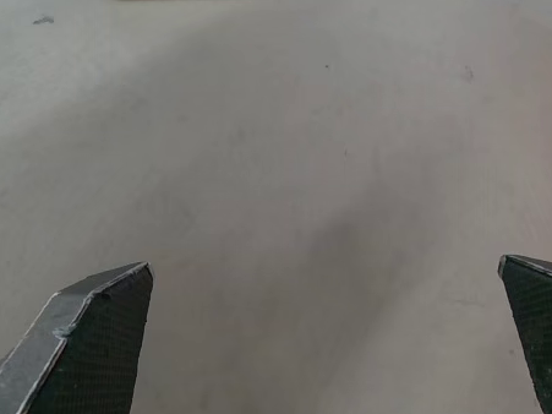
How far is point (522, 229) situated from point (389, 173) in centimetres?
5.0

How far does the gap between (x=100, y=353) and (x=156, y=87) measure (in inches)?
5.03

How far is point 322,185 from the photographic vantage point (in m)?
0.166

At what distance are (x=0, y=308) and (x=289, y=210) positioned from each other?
0.287 ft

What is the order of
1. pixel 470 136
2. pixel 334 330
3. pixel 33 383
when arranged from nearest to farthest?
pixel 33 383, pixel 334 330, pixel 470 136

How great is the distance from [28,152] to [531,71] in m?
0.214

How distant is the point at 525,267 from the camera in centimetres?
9.2

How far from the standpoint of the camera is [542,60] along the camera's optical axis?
22.8cm

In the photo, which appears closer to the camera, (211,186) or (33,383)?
(33,383)

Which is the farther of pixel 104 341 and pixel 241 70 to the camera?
pixel 241 70

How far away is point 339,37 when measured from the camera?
215mm

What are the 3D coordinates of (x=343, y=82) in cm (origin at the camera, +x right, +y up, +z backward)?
(2.8, 5.1, -19.9)

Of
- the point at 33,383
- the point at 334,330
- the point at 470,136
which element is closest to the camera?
the point at 33,383

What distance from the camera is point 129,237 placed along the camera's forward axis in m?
0.145

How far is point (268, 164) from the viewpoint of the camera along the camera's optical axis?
16.8 cm

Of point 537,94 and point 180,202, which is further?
point 537,94

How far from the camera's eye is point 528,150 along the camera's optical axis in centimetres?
19.0

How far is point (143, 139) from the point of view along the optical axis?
0.549ft

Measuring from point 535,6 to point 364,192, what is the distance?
0.171 m

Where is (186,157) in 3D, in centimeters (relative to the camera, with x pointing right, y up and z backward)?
(-3.0, 1.7, -16.5)

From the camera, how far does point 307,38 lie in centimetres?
21.1

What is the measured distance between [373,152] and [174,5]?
0.357 feet

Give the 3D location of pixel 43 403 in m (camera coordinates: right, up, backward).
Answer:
(-0.029, -0.025, -0.060)
